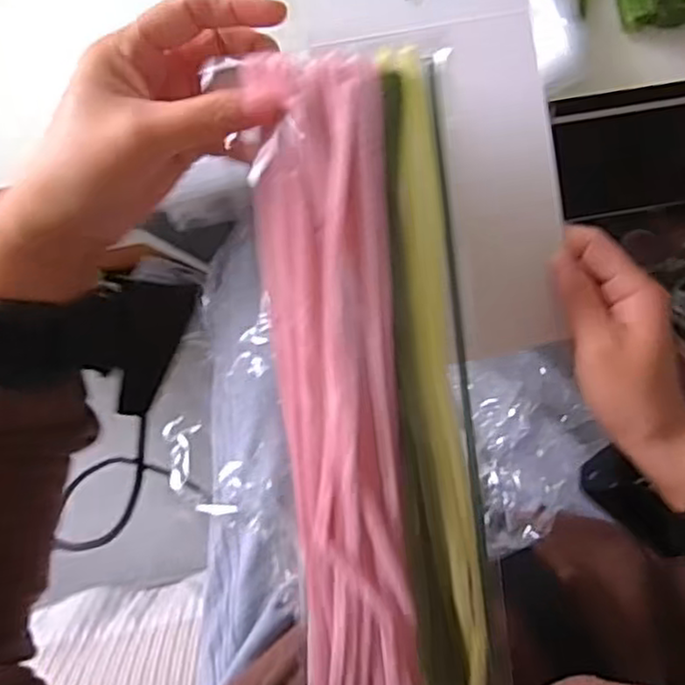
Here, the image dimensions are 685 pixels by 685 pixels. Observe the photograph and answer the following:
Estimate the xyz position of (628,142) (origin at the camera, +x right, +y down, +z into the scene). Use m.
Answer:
(0.458, -0.321, 1.004)

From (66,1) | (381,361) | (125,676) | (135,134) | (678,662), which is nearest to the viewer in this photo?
(135,134)

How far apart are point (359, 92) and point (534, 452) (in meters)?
0.305

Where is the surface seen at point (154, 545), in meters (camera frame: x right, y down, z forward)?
(-0.198, 0.214, 0.840)

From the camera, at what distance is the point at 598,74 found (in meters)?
0.413

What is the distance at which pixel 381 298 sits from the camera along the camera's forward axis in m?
0.291

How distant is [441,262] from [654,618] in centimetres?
26.9

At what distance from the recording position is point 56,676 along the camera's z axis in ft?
2.074

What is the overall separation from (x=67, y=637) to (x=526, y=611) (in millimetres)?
435

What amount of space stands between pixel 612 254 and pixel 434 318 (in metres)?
0.102

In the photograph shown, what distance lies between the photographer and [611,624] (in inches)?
15.68

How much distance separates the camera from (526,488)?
0.481 metres

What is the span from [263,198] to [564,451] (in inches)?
11.43

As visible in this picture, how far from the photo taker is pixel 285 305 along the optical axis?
0.300 meters

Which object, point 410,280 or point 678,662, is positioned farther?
point 678,662

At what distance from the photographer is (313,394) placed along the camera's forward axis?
310mm

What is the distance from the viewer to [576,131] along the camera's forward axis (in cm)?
102.8

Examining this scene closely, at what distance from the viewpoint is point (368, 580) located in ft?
1.075

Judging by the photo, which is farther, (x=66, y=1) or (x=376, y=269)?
(x=66, y=1)

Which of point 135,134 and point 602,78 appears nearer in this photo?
point 135,134

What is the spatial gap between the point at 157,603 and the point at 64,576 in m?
0.161

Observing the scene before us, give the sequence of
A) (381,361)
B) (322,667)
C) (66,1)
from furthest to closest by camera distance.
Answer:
1. (66,1)
2. (322,667)
3. (381,361)

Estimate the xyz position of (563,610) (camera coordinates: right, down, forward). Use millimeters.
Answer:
(127, 147, 394)
